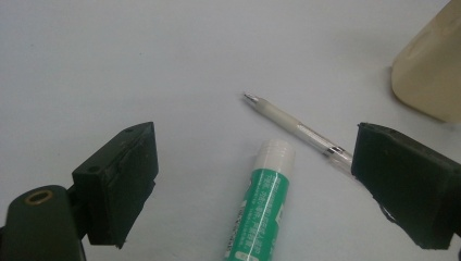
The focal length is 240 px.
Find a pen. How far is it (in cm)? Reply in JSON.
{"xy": [296, 128], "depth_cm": 19.3}
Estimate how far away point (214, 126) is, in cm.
18.5
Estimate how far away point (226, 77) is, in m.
0.22
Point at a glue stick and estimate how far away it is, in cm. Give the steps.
Position in the image: (263, 207)
Endpoints: (244, 197), (282, 209)
Span in pixels = √((282 - 244)² + (209 - 197)²) = 40 px
Real span ≈ 2.3 cm
Depth = focal length · real span / span in pixels = 240 · 2.3 / 40 = 13.8 cm
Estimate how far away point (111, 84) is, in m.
0.19
